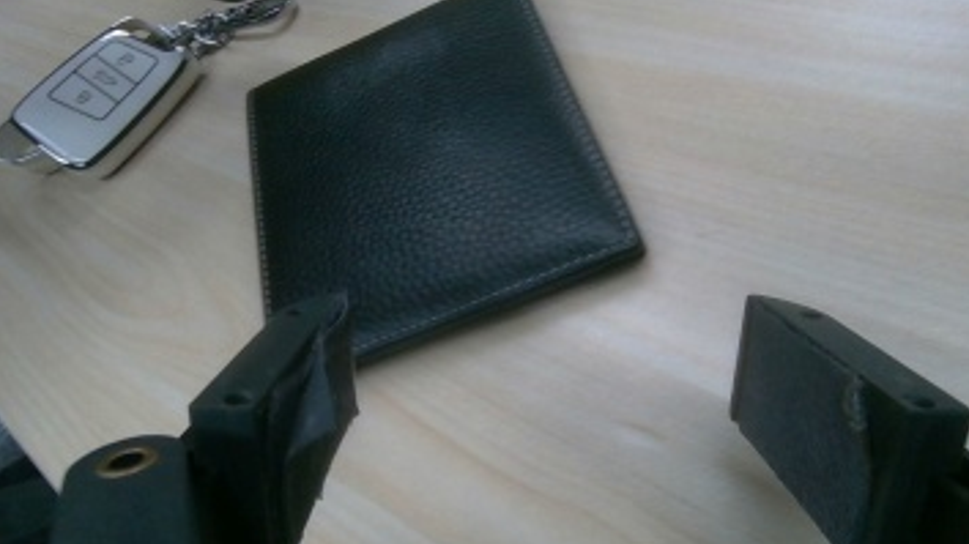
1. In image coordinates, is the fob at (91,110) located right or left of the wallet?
left
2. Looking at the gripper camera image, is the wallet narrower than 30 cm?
Yes.
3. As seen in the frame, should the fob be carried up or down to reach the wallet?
down
